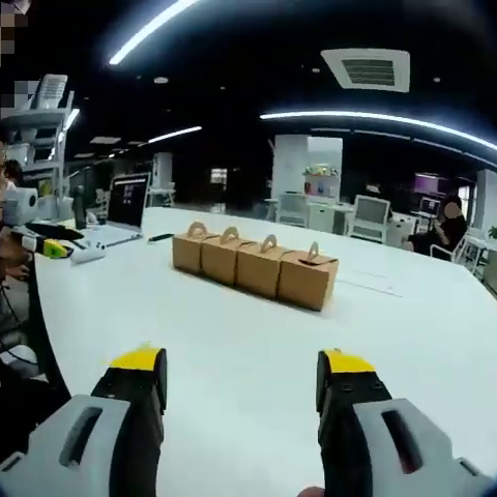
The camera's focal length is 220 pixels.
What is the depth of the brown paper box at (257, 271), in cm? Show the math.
True span ≈ 11.7 cm
Endpoints: (252, 291), (267, 237)
Span in pixels = √((267 - 252)² + (291 - 237)²) = 56 px
Distance = focal length · true span / span in pixels = 220 · 11.7 / 56 = 46.0 cm
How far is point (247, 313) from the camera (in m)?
0.379
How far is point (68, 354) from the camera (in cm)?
21.5
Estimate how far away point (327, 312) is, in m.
0.384
